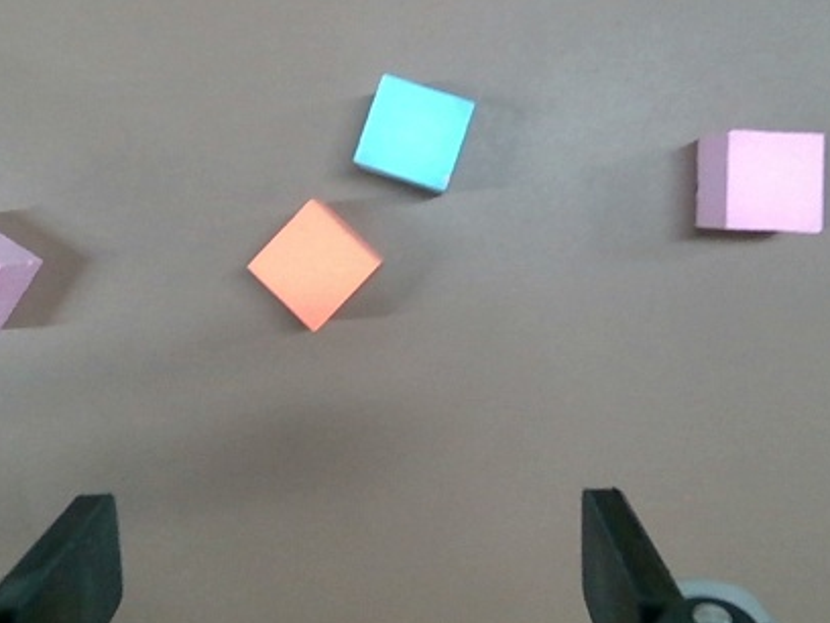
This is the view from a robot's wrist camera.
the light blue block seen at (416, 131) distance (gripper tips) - 35.0cm.
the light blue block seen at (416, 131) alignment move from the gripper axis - Right by 2.1cm / up by 7.2cm.
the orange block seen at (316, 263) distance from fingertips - 33.3cm.
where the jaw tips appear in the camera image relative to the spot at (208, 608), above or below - Above.
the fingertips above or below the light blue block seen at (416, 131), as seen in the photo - Below.
